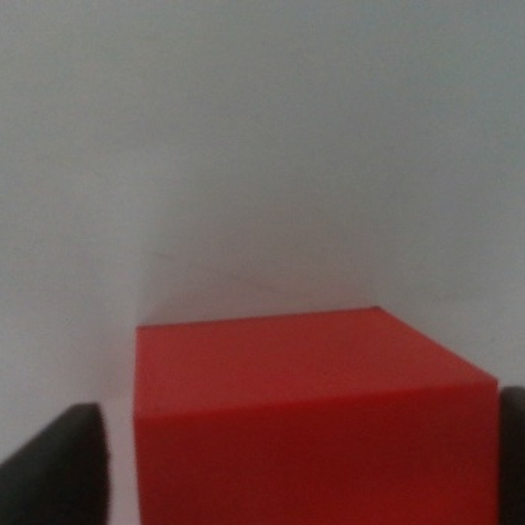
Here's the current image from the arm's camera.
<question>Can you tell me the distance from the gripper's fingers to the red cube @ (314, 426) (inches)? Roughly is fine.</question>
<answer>About 1 in straight-line.</answer>
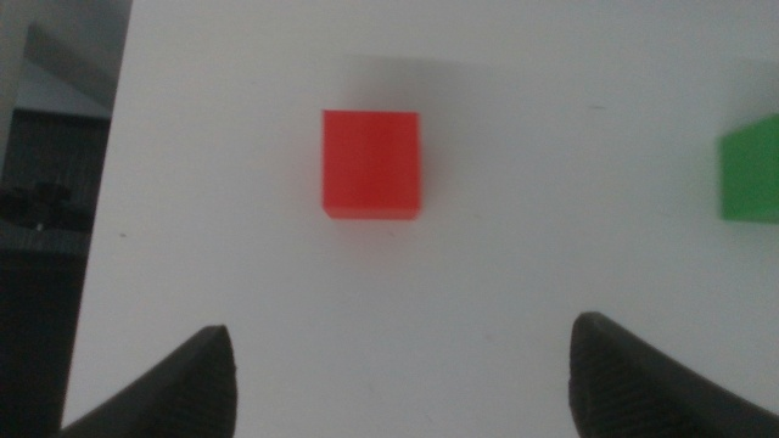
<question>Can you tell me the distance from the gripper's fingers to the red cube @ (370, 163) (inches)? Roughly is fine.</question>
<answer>About 7 in straight-line.</answer>
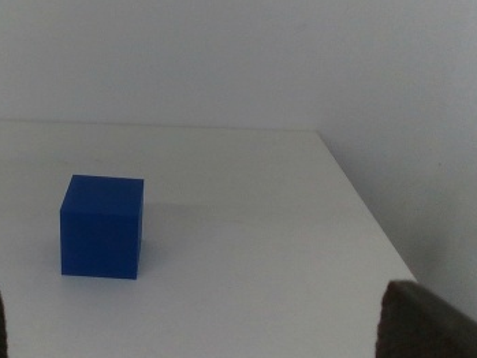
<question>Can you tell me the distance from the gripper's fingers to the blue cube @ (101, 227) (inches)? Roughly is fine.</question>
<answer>About 11 in straight-line.</answer>
